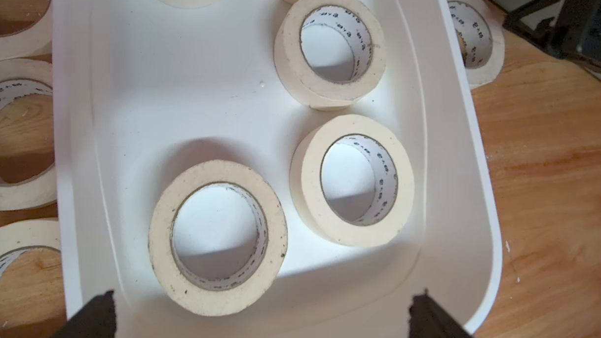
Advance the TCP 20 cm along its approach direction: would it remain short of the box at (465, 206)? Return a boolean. false
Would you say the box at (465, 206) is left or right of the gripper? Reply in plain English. The lateral correction needed for the box at (465, 206) is to the right.
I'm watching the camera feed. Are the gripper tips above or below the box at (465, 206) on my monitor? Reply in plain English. In the picture, the gripper tips are below the box at (465, 206).
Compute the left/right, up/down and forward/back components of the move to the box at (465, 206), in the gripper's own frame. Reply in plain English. In the end effector's own frame, reaching the box at (465, 206) takes a move of 18.6 cm to the right, 10.7 cm down and 17.0 cm forward.
